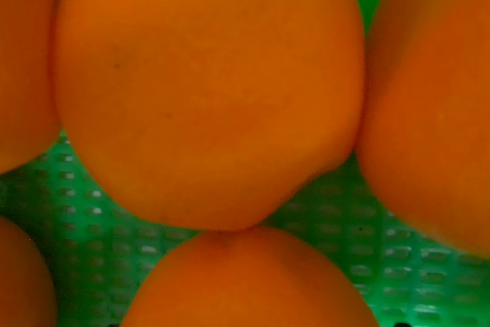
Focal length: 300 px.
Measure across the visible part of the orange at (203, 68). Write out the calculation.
Real size ≈ 6.6 cm
Edges: (54, 68), (363, 68)
Size in the image = 363 - 54 = 309 px
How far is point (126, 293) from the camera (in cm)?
12.6
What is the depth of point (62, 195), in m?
0.125
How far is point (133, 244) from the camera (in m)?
0.124
